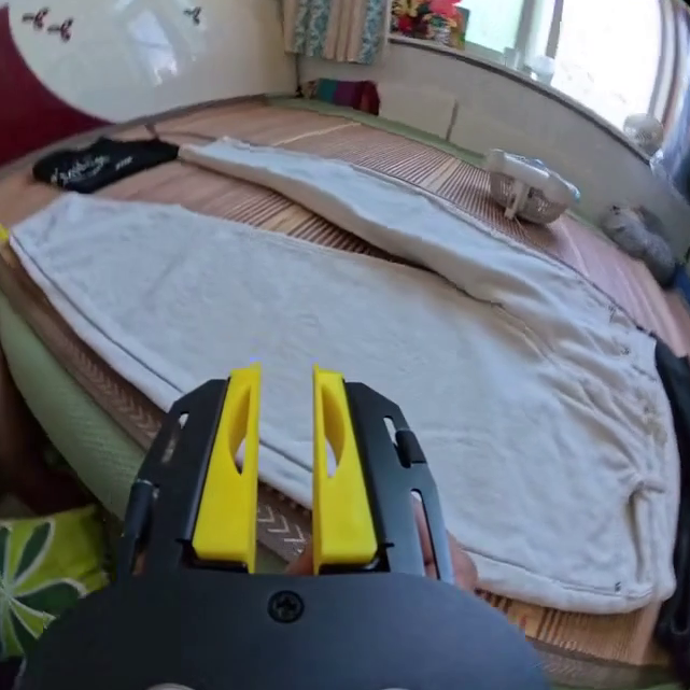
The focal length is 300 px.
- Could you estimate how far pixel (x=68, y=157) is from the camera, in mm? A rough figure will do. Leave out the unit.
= 643
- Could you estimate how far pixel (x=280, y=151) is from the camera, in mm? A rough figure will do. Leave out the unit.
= 802
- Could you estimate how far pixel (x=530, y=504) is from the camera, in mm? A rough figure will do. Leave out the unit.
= 265
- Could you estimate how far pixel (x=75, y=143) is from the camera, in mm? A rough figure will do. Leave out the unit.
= 714
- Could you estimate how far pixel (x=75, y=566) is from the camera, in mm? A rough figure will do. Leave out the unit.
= 214
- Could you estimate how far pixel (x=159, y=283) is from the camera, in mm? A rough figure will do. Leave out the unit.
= 364
